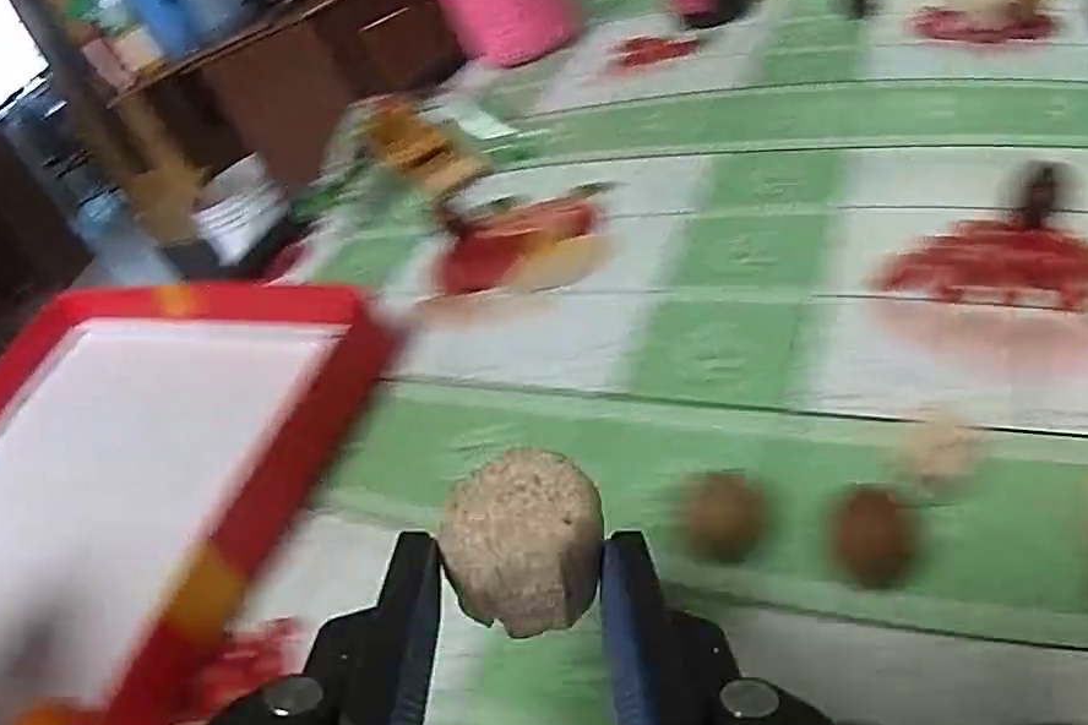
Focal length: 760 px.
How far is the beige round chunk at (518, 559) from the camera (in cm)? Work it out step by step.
Real span: about 3.1 cm
Edges: (510, 634), (530, 448)
Span in the image = sqrt((530 - 510)^2 + (634 - 448)^2) = 187 px
Depth = focal length * real span / span in the image = 760 * 3.1 / 187 = 12.6 cm
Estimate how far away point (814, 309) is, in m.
0.222
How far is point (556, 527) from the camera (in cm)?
11.6
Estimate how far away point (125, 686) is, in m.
0.181
